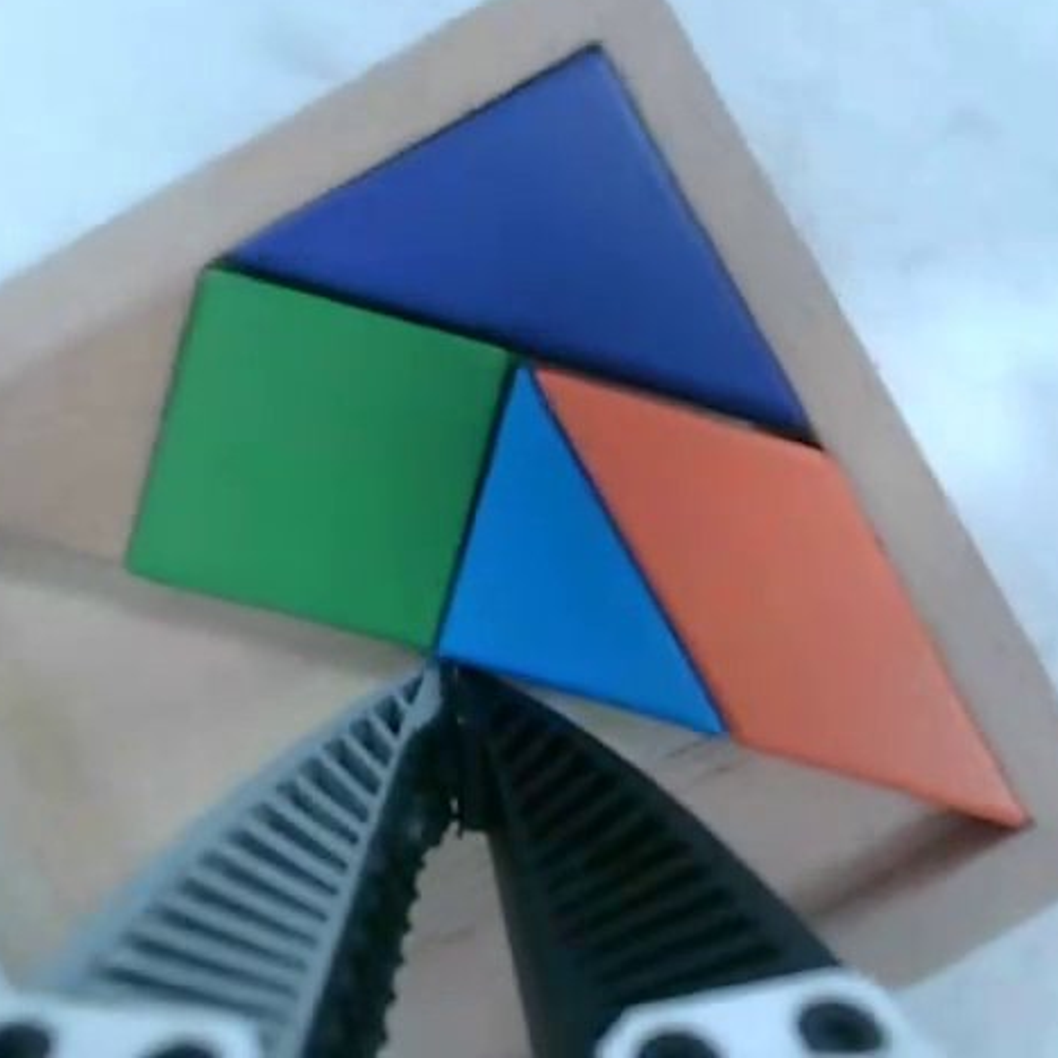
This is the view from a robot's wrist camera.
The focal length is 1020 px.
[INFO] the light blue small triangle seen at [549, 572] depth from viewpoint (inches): 5
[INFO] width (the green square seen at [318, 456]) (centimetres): 4
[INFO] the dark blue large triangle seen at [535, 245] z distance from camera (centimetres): 12
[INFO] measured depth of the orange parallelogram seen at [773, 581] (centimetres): 12
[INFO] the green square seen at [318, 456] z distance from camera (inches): 5
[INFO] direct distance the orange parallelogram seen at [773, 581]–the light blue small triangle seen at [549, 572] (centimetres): 3
